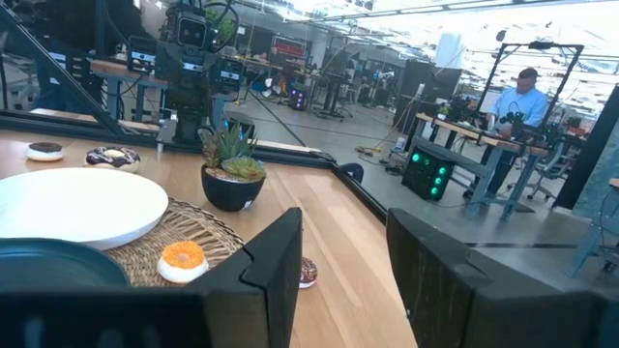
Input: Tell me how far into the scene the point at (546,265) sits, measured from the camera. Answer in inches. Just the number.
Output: 108
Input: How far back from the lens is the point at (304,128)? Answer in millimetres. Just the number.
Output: 4508
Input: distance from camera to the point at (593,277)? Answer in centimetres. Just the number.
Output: 273
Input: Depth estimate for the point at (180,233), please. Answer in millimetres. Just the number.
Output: 404
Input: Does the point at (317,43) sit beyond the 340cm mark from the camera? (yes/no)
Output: Yes.
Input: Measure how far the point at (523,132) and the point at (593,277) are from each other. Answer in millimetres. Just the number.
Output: 1480
